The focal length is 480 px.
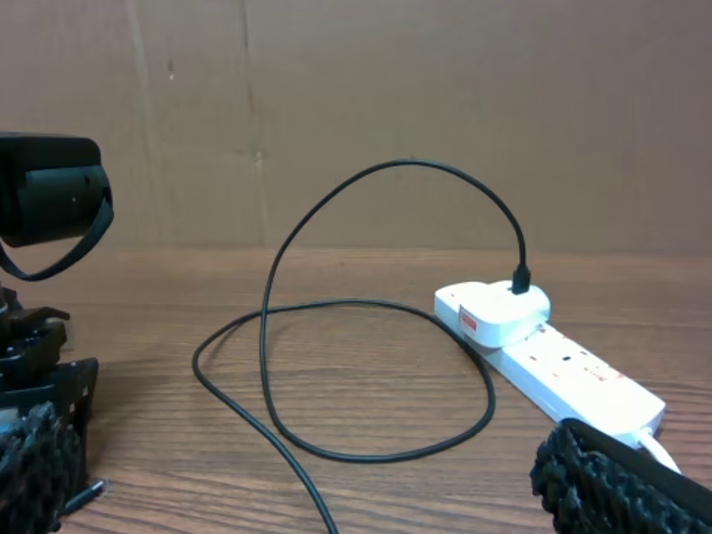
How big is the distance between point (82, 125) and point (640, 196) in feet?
2.278

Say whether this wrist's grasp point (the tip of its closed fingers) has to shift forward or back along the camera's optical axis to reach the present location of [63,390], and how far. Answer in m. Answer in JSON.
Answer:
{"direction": "forward", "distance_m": 0.160}

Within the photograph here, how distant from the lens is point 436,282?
542 mm

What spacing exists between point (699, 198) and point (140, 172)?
68.3cm

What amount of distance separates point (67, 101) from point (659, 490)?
70.4 centimetres

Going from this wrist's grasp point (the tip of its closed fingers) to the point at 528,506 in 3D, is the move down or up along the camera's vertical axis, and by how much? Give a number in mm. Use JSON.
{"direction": "down", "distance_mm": 107}

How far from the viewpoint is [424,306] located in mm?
499

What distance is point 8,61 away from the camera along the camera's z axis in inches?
22.39

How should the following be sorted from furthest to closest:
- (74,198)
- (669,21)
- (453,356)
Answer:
(669,21)
(453,356)
(74,198)

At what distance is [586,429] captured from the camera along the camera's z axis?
0.292 feet

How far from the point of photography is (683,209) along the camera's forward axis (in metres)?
0.588

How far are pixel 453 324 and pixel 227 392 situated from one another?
0.204 metres

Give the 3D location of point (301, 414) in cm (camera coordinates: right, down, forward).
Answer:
(-4.1, 11.1, 35.9)

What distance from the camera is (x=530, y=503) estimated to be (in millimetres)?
293

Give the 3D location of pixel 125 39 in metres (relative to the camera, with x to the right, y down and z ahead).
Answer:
(-0.275, -0.272, 0.549)

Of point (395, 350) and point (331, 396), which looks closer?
point (331, 396)

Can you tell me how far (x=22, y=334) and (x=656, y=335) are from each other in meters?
0.500

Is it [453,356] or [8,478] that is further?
[453,356]

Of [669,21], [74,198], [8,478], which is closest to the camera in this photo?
[8,478]

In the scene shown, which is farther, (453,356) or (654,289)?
(654,289)

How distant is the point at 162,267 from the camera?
1.940 feet

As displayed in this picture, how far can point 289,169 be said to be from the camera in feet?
1.976

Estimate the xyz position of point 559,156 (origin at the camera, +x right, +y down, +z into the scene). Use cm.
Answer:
(23.3, -12.7, 57.2)

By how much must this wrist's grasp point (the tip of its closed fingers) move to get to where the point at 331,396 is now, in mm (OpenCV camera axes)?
(-12, 67, 281)

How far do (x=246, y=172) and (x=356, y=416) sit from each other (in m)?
0.369

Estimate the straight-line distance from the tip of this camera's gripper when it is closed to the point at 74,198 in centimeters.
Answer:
26.1

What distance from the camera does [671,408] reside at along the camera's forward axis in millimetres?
364
